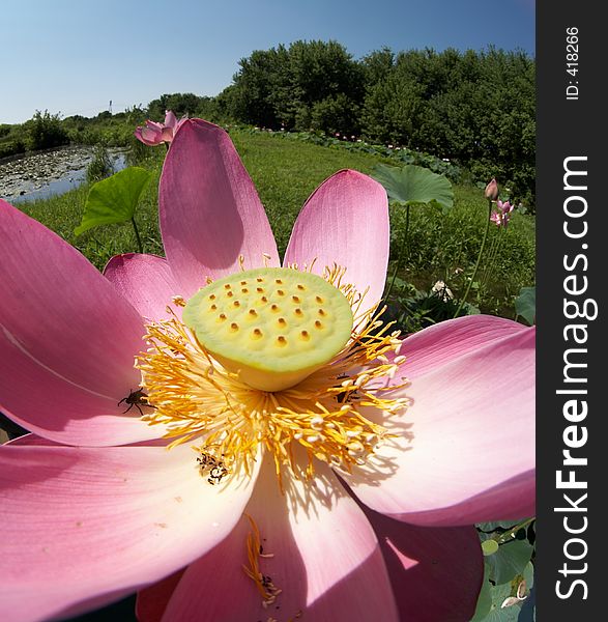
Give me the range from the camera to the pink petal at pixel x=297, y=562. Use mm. About 202 millimetres.
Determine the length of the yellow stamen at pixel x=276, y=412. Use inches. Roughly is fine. About 3 inches.
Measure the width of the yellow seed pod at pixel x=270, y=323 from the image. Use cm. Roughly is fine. About 4 centimetres.
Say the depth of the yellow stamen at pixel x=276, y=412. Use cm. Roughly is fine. About 23 centimetres.
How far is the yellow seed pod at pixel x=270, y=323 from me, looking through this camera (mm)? About 217 millimetres.
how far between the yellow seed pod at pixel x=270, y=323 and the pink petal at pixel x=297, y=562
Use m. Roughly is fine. About 0.06 metres.
